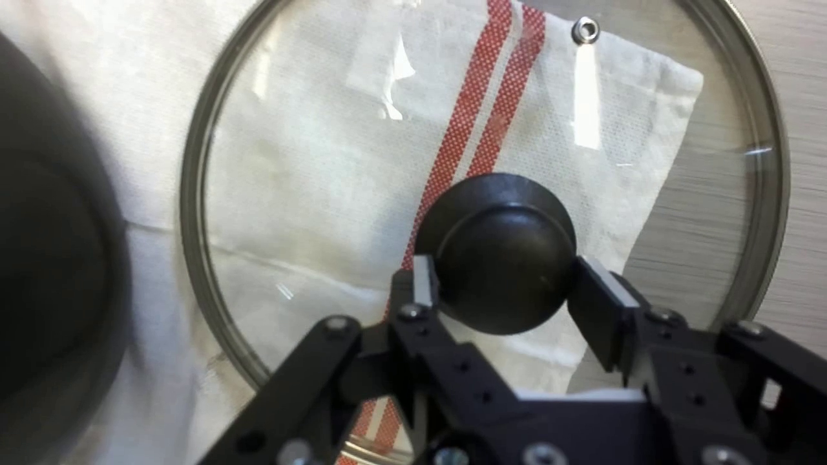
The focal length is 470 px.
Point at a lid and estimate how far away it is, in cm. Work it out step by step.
Position in the image: (377, 99)
Endpoints: (182, 203), (782, 127)
Size in the image = √((782 − 182)² + (203 − 127)²) = 605 px
Real size ≈ 24.2 cm
Depth = focal length × real size ÷ size in the image = 470 × 24.2 ÷ 605 = 18.8 cm
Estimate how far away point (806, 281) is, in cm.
20.8
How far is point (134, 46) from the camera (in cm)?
18.4
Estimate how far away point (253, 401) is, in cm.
9.2
